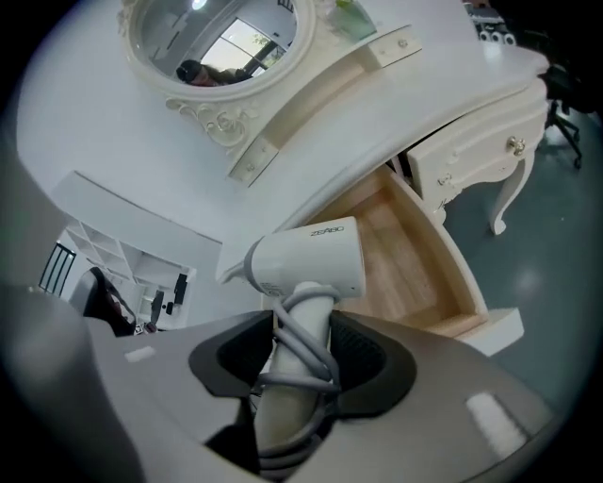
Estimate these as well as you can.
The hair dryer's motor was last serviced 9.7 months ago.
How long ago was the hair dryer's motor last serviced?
9.7 months ago

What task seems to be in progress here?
The gripper seems to be putting a hair dryer into an open drawer or taking it out.

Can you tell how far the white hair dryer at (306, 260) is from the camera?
Approx. 3.9 inches

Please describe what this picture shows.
A gripper holds a white hair dryer with its cord wrapped around the handle, next to an open drawer of a white dressing table with a mirror.

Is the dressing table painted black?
No, it is white.

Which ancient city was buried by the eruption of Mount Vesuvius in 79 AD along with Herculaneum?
Pompeii was buried by that eruption.

